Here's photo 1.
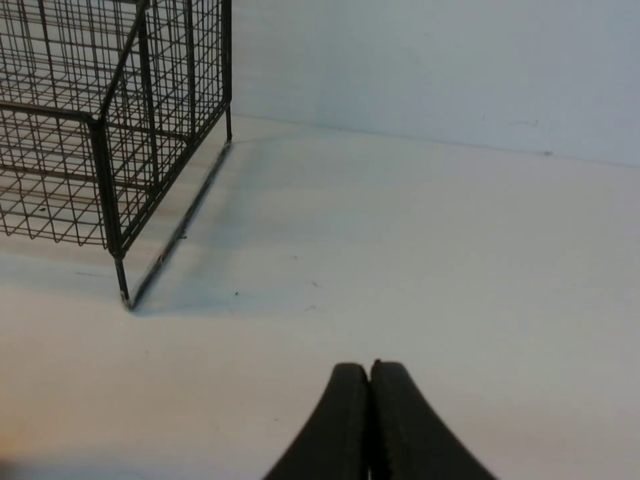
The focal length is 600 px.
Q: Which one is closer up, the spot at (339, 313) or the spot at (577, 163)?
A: the spot at (339, 313)
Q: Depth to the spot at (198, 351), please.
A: 32.2 cm
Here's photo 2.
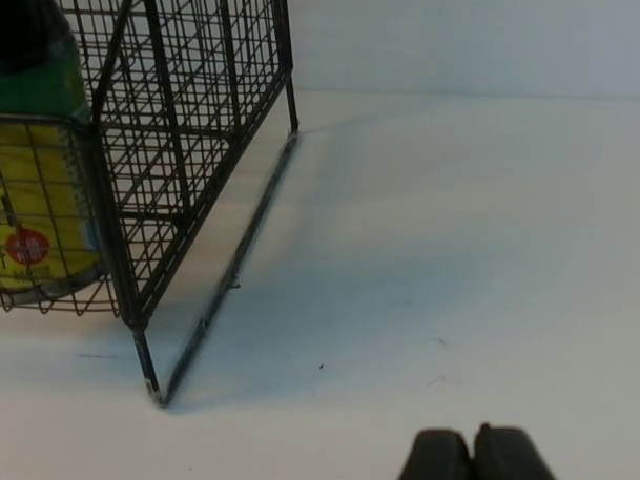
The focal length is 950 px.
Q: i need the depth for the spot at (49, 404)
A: 36.7 cm
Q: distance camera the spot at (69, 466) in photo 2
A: 33.8 cm
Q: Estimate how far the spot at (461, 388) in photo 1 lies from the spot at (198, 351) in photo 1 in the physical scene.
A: 13.8 cm
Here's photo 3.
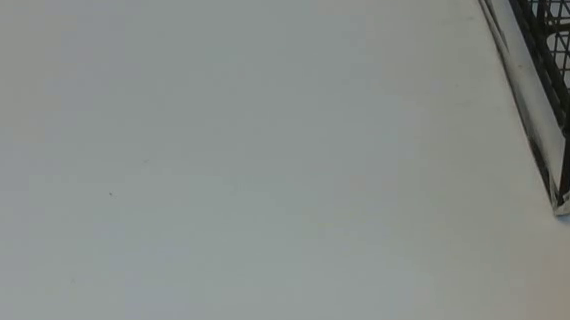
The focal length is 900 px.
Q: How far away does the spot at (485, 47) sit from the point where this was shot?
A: 51.2 cm
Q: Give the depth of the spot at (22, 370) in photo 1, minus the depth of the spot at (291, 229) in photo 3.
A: -9.6 cm
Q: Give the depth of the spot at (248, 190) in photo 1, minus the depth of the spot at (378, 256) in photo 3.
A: 7.6 cm
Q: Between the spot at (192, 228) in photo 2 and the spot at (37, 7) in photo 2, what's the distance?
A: 10.7 cm
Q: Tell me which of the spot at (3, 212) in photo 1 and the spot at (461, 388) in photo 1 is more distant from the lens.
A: the spot at (3, 212) in photo 1
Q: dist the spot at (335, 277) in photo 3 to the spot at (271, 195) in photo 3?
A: 6.2 cm
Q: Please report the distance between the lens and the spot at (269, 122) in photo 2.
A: 54.4 cm
